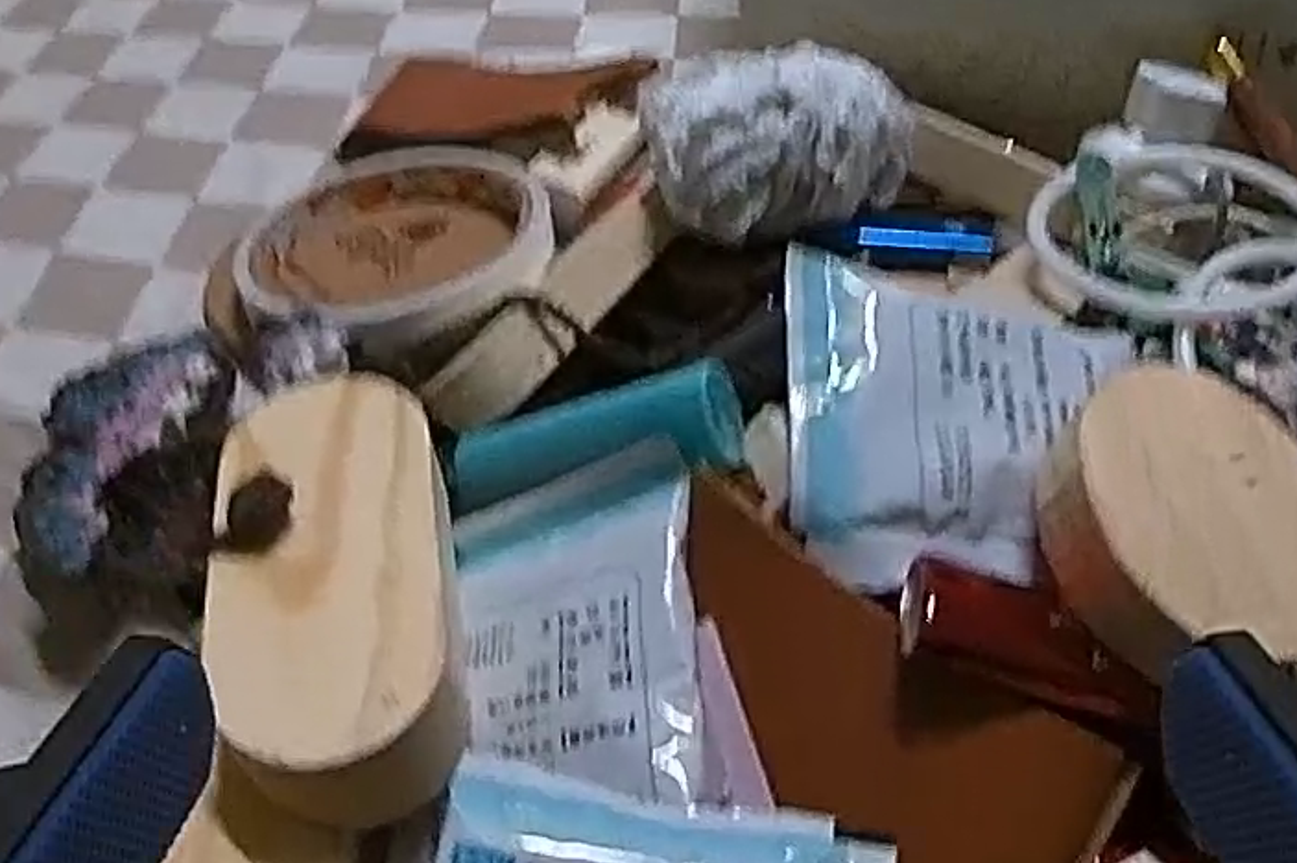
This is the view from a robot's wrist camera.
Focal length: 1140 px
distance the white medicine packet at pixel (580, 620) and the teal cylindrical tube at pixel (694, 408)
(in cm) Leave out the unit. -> 4.4
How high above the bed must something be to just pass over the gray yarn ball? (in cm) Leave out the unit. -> 7.1
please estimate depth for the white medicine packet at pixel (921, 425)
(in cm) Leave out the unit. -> 21.0
